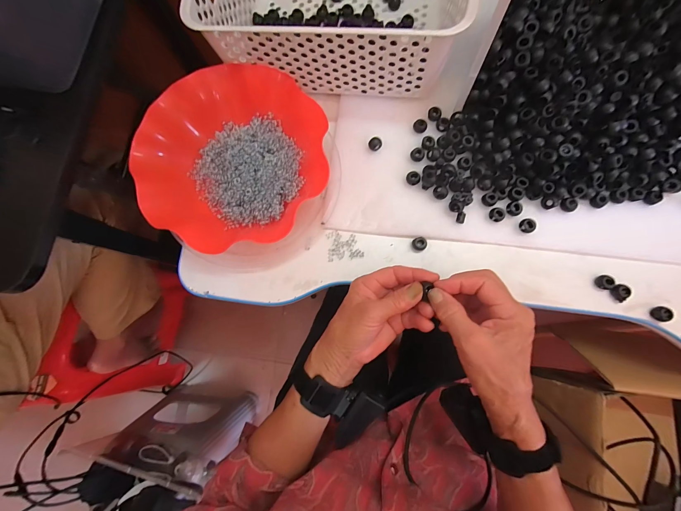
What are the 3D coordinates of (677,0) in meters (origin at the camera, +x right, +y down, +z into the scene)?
(0.339, -0.256, 0.295)

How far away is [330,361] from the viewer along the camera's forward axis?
31.6 cm

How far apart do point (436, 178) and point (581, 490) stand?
16.58 inches

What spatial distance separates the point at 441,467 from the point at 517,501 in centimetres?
10.9

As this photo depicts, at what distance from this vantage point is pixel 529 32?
0.314 meters

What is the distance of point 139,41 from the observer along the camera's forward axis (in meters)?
0.454

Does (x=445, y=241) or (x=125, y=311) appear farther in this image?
(x=125, y=311)

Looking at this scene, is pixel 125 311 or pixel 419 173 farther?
pixel 125 311

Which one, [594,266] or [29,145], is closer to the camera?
[29,145]

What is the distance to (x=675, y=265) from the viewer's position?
347mm

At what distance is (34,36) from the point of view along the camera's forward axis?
0.967 ft

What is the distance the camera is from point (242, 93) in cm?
37.5

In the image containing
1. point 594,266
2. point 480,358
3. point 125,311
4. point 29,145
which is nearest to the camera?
point 480,358

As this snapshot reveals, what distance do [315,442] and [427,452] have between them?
0.156 meters

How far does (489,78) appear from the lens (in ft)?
1.105

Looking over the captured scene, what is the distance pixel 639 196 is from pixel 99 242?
670mm

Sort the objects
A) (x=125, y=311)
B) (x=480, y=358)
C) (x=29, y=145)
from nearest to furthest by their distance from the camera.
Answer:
1. (x=480, y=358)
2. (x=29, y=145)
3. (x=125, y=311)

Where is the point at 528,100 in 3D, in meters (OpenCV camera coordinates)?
(0.210, -0.174, 0.329)

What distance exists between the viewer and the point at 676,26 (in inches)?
11.77

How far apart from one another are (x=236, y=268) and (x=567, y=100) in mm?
426

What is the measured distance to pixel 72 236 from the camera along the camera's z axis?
335 millimetres

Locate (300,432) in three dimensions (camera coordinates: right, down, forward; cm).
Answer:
(-4.3, 19.1, 31.7)

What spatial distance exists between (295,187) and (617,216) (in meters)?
0.400
